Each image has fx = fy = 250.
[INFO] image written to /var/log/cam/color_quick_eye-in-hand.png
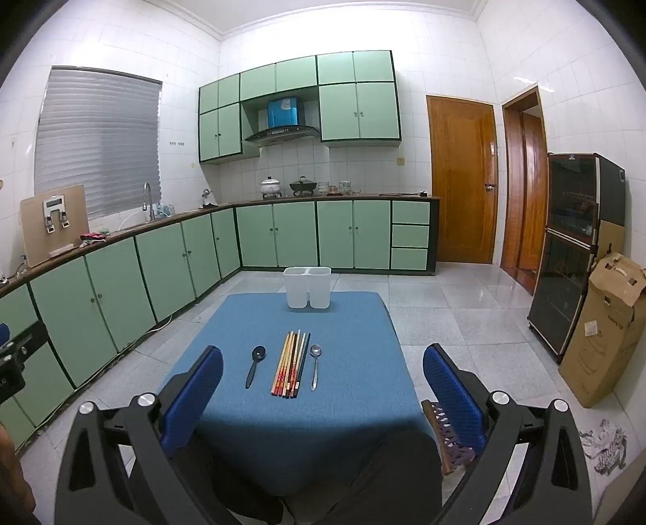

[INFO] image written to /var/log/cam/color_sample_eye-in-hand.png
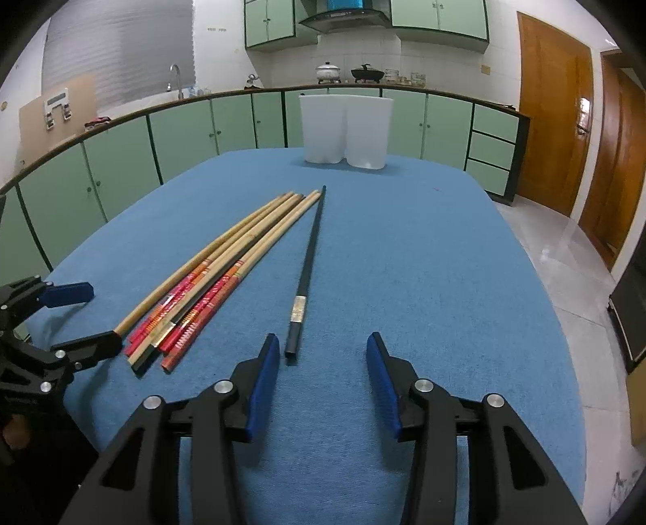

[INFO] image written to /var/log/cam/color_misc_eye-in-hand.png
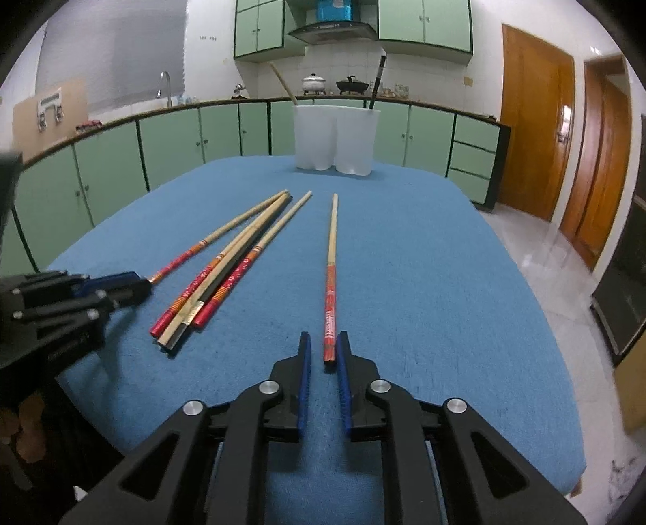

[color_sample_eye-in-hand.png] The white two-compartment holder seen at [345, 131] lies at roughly 36.6 centimetres from the camera.
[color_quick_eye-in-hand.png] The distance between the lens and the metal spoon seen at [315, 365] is 54.7 centimetres.
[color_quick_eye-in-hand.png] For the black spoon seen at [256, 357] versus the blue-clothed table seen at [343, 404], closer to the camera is the blue-clothed table.
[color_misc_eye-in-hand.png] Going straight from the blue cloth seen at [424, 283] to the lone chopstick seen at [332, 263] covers 7.2 centimetres.
